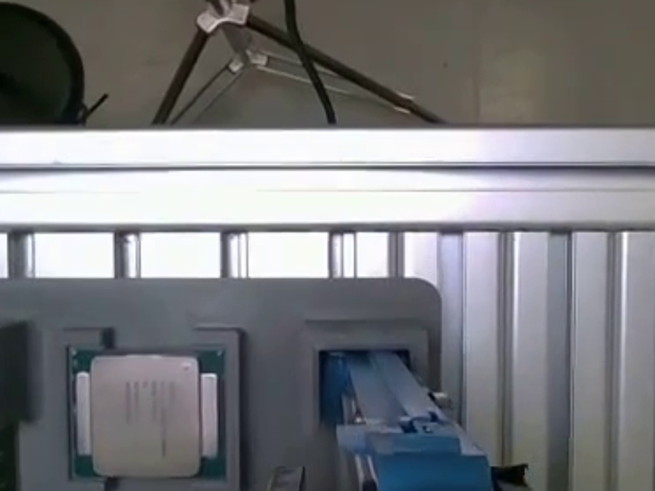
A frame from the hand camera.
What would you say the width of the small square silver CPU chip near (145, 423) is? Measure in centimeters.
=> 3.8 cm
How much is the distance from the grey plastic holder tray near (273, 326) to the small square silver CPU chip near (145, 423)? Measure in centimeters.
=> 5.6 cm
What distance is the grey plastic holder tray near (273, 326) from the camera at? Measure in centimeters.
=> 25.4 cm
